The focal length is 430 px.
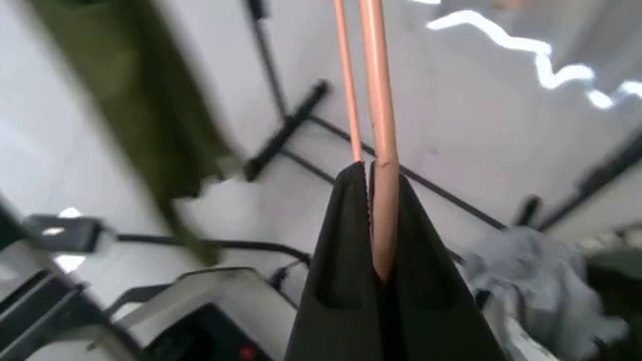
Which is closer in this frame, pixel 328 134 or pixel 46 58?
pixel 328 134

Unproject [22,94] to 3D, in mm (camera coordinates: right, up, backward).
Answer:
(-1027, 295, -1467)

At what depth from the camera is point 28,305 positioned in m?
0.436

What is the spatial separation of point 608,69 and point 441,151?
1.751ft

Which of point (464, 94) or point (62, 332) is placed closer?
point (62, 332)

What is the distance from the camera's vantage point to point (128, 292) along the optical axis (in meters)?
0.907

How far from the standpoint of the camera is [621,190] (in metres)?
1.133

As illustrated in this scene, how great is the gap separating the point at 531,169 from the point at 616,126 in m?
0.305

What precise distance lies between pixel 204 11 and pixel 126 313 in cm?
113.5

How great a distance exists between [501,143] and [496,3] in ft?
1.492

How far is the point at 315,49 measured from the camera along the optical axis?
1450 millimetres

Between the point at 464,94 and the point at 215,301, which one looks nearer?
the point at 215,301

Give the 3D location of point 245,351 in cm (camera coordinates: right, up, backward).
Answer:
(-15.5, -35.0, -86.1)

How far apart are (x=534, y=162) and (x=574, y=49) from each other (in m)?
0.347

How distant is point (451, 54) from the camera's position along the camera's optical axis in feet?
4.529

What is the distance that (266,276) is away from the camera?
3.710ft

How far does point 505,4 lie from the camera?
128.7 cm

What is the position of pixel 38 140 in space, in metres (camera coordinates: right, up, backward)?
(-0.912, 0.128, -1.374)

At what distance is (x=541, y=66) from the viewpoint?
4.321ft

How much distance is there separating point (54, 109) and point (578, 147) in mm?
1669

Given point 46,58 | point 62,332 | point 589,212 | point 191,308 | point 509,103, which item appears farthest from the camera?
point 46,58

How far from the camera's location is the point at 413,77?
4.445ft

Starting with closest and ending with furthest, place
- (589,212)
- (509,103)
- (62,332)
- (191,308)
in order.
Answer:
1. (62,332)
2. (191,308)
3. (589,212)
4. (509,103)
